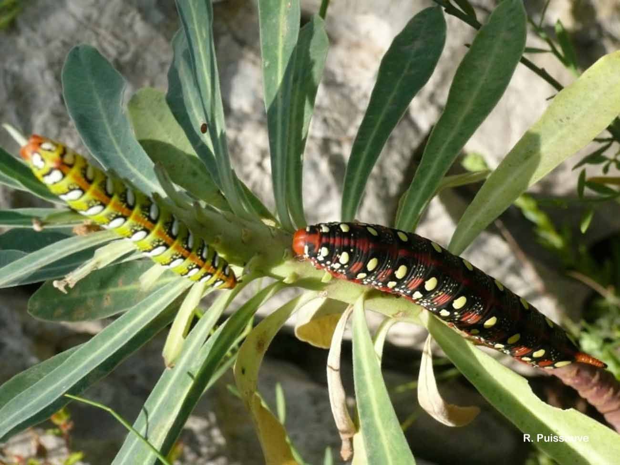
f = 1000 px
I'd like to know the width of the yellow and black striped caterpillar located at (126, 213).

0.9 cm

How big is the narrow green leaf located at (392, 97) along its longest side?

5.9 cm

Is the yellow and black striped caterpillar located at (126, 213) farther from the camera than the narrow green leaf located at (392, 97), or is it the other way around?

The narrow green leaf

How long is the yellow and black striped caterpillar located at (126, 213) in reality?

4.9 cm

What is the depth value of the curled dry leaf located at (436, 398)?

24.5 cm

